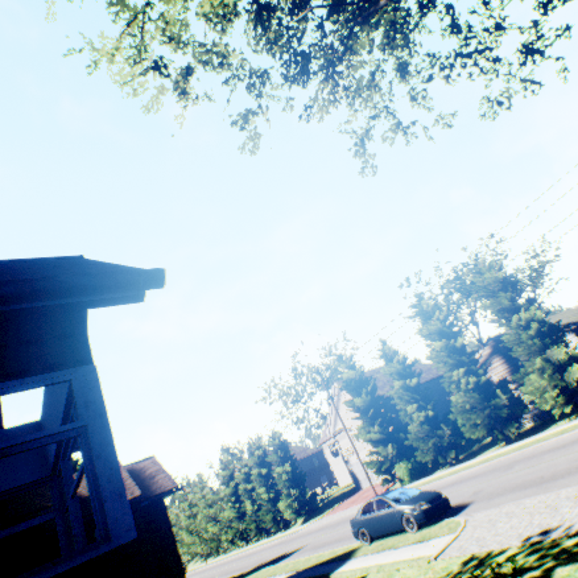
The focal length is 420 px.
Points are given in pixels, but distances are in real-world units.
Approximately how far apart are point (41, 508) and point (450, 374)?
25535 millimetres

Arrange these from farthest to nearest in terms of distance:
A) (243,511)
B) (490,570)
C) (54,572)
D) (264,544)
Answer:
1. (243,511)
2. (264,544)
3. (490,570)
4. (54,572)

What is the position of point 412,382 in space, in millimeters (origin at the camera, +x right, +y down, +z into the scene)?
(9733, 7245, 32954)

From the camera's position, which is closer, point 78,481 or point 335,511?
point 78,481

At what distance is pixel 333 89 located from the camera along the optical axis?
14.6 m

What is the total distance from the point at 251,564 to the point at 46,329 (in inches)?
1508

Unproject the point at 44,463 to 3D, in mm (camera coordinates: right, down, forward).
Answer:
(-3868, 2765, 6960)

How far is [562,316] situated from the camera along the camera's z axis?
33.8 metres

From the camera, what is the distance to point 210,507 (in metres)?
70.0

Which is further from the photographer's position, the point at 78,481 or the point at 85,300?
the point at 78,481

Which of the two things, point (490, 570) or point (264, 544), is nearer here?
point (490, 570)

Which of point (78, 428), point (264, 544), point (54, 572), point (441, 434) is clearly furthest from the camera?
point (264, 544)

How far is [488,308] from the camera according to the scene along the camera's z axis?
26564 millimetres

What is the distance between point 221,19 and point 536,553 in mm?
15554

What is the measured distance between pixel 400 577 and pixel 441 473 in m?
19.7

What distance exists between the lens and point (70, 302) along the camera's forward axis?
3.99 m

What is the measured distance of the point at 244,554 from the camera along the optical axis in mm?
48019

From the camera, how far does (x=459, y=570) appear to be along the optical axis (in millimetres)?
10477

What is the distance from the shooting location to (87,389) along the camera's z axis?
160 inches

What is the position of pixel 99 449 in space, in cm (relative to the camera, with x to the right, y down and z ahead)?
(-166, 141, 384)

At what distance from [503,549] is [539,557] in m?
1.62

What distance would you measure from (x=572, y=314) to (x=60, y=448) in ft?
122

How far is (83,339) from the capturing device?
4322 mm
